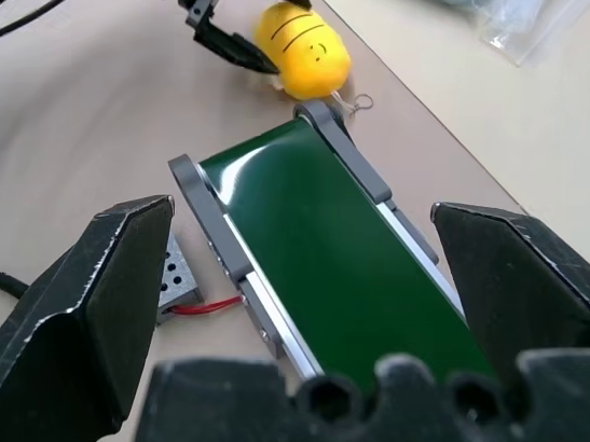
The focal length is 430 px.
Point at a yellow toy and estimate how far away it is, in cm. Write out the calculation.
Position in the image: (311, 57)
Opposite edges: (276, 65), (333, 30)
Apparent size = √((333 - 276)² + (65 - 30)²) = 67 px
Actual size ≈ 5.6 cm
Depth = focal length · actual size / apparent size = 430 · 5.6 / 67 = 35.9 cm
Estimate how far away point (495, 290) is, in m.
0.08
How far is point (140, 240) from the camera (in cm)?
7.9
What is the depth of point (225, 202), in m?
0.25
